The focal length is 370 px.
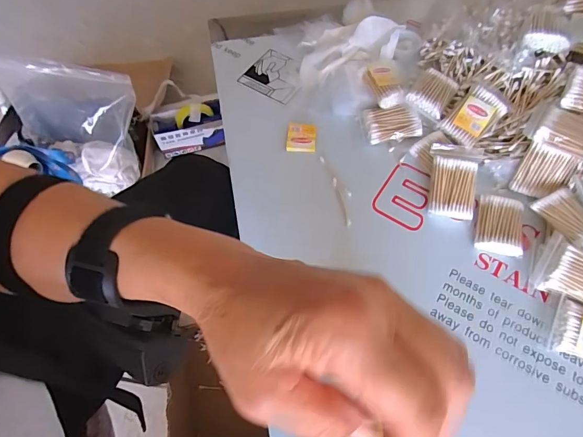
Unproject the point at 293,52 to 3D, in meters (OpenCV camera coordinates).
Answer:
(0.005, -0.269, 0.620)

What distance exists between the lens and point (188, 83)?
4.105 feet

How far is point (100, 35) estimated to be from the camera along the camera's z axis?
4.341 feet

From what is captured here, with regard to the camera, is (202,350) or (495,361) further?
(202,350)

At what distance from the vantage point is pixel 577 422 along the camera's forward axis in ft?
1.18

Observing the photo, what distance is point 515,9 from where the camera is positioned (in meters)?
0.47

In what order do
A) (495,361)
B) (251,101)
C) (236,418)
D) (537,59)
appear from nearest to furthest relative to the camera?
(495,361)
(537,59)
(251,101)
(236,418)

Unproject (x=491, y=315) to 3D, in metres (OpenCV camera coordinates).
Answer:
(0.232, 0.112, 0.413)

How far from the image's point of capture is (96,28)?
4.366 feet

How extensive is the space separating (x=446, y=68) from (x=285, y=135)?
269mm

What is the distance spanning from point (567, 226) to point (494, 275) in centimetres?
10.0

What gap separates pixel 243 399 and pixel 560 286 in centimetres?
40.5

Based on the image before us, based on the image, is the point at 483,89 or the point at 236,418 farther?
the point at 236,418

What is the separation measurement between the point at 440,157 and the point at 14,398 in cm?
48.6

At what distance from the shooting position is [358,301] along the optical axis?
13.2cm

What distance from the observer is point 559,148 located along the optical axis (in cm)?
41.2

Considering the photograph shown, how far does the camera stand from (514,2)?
0.47 m

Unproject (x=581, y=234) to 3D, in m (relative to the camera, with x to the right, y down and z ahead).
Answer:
(0.338, 0.019, 0.413)

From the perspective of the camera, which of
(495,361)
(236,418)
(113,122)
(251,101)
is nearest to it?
(495,361)

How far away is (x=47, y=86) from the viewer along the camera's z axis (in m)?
0.85

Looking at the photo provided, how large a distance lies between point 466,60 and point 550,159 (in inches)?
7.59

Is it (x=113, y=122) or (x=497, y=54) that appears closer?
(x=497, y=54)

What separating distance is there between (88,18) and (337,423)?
61.38 inches
